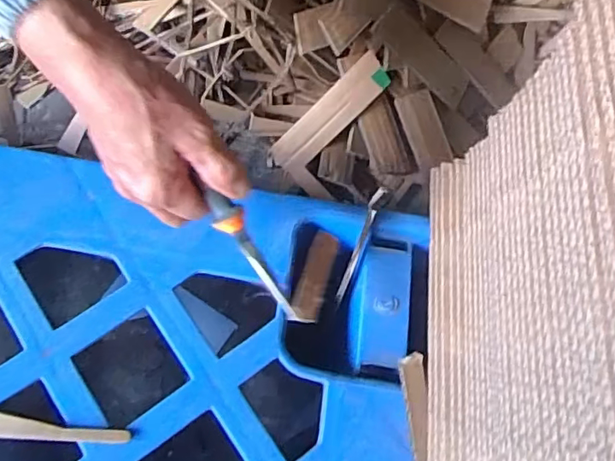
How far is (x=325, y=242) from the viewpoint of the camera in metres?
0.377

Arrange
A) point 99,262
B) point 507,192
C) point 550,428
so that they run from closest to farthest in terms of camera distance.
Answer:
point 550,428, point 507,192, point 99,262

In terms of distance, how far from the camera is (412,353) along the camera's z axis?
0.397 metres

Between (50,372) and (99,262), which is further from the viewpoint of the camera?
(99,262)

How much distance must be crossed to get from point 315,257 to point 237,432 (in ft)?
0.422

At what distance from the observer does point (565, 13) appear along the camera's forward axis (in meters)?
0.632

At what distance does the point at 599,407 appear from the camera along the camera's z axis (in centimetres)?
21.8

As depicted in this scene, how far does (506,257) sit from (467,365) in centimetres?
8.3

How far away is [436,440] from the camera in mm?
367

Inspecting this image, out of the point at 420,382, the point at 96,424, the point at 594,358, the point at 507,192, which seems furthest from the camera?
the point at 420,382

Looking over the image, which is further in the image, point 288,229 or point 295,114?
point 295,114

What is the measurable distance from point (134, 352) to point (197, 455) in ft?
0.355

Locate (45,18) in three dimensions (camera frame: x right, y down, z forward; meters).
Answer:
(-0.126, -0.102, 0.243)

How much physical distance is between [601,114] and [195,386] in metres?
0.284

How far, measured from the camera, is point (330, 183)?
0.559 meters

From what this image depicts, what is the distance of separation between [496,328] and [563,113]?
0.387 feet

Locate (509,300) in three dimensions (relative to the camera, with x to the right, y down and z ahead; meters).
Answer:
(0.103, 0.036, 0.297)

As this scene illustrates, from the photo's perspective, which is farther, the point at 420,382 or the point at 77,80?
the point at 420,382

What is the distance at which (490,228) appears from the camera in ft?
1.091

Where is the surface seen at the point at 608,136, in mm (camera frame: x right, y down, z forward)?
(109, -35, 211)

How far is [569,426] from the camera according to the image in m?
0.237

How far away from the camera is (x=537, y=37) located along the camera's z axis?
64.7cm

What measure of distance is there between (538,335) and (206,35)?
0.400m
